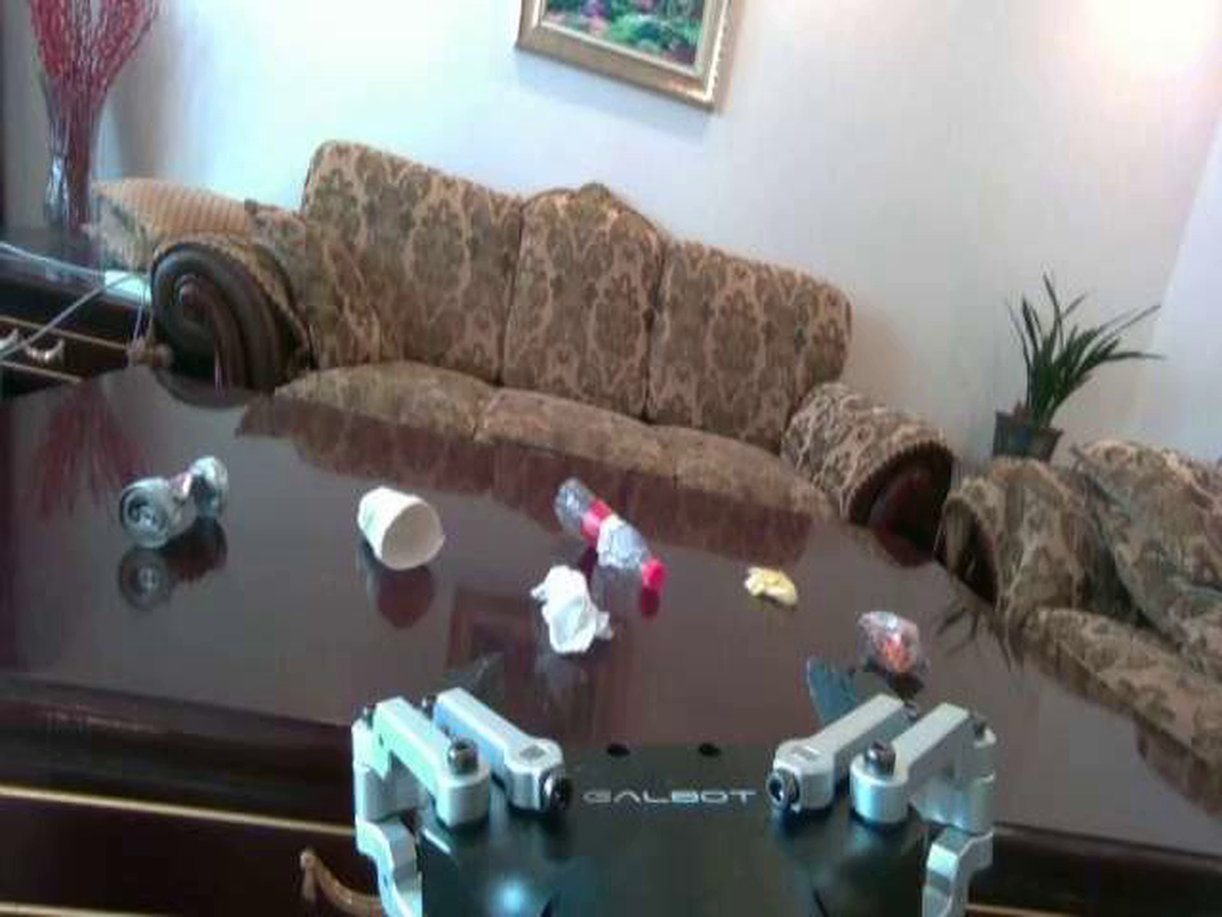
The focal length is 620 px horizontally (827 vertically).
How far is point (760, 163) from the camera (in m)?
2.609
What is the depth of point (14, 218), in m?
2.361
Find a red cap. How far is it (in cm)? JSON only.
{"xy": [653, 574], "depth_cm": 89.5}
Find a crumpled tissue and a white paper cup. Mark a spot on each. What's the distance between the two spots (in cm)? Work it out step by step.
Crumpled tissue: pixel (569, 610), depth ≈ 71.6 cm
White paper cup: pixel (400, 526), depth ≈ 76.3 cm
Gap in the image plane ≈ 22.4 cm
Depth gap = 76.3 − 71.6 = 4.7 cm
Total distance = √(gap in the image plane² + depth gap²) = √(22.4² + 4.7²) = 22.9 cm
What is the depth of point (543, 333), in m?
2.299
